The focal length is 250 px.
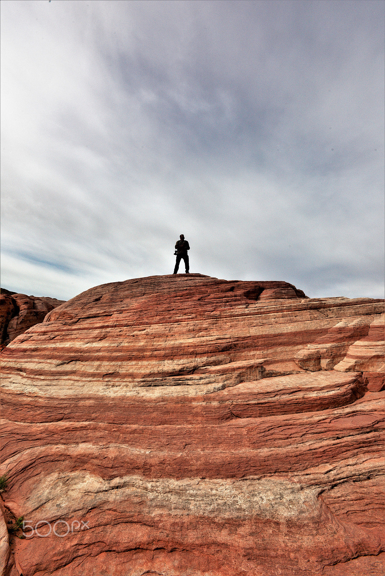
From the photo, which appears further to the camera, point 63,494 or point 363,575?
point 63,494

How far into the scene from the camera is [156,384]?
12625 mm

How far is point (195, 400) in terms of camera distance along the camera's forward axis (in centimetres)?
1130

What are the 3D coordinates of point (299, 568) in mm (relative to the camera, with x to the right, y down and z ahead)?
(2840, 7467, 6512)

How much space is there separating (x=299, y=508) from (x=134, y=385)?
8410 millimetres

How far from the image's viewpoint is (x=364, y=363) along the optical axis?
11852mm

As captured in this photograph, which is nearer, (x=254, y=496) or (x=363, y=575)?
(x=363, y=575)

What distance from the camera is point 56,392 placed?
44.1 ft

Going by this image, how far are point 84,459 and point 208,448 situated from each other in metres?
5.12

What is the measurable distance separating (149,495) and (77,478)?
313 centimetres

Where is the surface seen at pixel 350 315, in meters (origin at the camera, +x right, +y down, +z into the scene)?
(8.97, 1.57, 13.95)

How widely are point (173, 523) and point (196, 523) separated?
2.34 ft

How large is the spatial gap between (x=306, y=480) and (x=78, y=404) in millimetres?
10565

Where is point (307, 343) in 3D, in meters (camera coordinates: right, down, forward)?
(6.16, 3.01, 13.15)

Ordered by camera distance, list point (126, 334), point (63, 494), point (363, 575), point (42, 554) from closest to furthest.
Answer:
point (363, 575)
point (42, 554)
point (63, 494)
point (126, 334)

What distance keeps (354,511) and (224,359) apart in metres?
7.08

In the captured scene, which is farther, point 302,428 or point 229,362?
point 229,362

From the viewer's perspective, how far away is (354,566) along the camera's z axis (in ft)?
21.2

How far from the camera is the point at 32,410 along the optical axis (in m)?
13.0

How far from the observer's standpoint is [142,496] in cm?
846

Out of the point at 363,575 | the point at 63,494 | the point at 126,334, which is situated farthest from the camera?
the point at 126,334

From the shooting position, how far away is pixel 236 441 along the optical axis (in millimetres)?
9570

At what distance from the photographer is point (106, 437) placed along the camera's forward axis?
10664 mm
